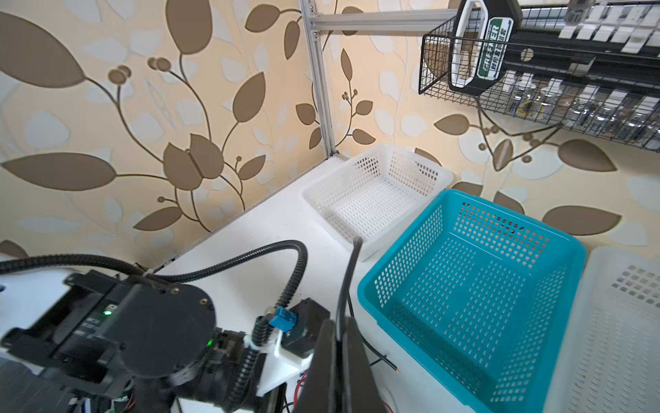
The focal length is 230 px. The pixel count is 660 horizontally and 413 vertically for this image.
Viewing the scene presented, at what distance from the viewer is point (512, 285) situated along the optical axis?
0.476m

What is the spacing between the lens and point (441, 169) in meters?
0.619

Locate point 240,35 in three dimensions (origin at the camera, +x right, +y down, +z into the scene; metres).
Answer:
(-0.249, -0.405, 0.603)

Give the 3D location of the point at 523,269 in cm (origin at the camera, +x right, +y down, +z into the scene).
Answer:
(39.8, 13.3, 49.0)

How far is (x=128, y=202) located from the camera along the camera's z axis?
1.901ft

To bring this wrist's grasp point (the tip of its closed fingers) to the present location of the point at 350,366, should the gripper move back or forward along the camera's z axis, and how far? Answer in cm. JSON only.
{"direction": "back", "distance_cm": 2.5}

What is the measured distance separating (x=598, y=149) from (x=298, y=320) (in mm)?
572

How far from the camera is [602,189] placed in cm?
43.4

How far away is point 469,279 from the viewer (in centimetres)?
49.6

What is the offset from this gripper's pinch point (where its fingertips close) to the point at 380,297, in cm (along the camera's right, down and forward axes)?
(8.7, 12.3, 35.6)

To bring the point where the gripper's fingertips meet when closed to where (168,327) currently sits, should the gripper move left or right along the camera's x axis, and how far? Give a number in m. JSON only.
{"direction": "left", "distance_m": 0.124}

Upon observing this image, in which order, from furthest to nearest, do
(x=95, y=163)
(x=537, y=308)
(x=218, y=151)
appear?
1. (x=218, y=151)
2. (x=95, y=163)
3. (x=537, y=308)

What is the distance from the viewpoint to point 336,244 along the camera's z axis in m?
0.618

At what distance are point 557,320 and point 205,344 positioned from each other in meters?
0.446

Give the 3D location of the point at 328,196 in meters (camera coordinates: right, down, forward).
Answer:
(-0.021, -0.016, 0.719)

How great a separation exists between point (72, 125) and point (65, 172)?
9.7 cm

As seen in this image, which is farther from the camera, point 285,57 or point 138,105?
point 285,57

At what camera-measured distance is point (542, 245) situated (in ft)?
1.488

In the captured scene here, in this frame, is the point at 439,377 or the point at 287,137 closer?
the point at 439,377

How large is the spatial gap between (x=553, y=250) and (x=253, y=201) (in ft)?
2.667

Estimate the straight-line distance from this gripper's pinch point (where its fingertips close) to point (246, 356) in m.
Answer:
0.165

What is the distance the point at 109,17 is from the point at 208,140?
277 millimetres

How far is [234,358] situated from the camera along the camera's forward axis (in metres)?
0.223

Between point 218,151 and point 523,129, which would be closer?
point 523,129

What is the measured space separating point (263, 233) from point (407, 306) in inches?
17.09

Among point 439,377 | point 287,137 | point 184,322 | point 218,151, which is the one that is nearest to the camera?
point 184,322

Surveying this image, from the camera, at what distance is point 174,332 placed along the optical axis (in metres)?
0.171
